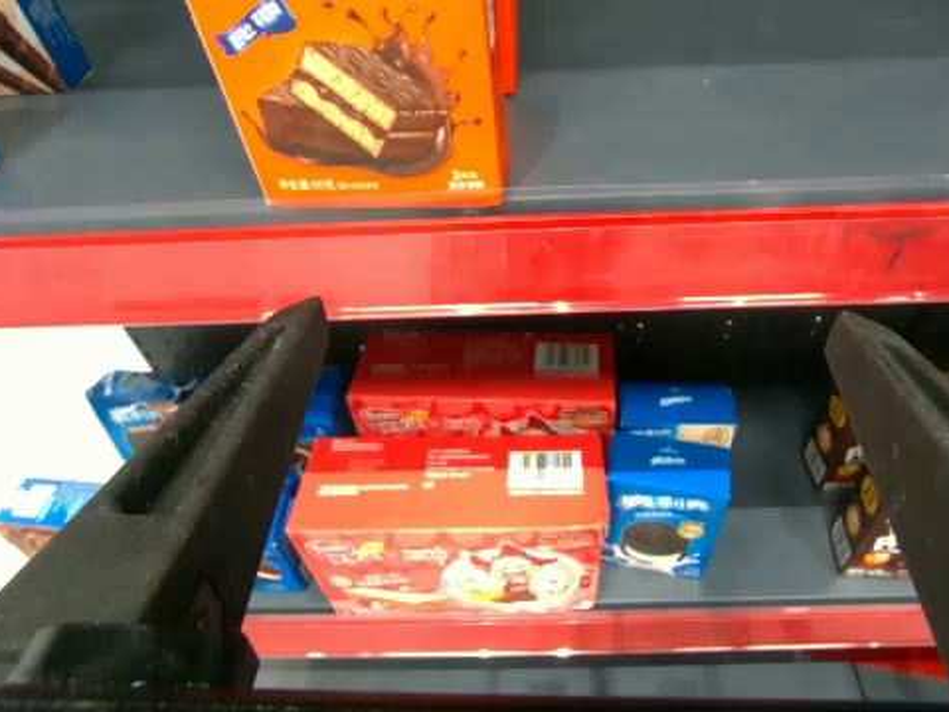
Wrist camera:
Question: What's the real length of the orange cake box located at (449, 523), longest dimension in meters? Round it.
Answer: 0.22 m

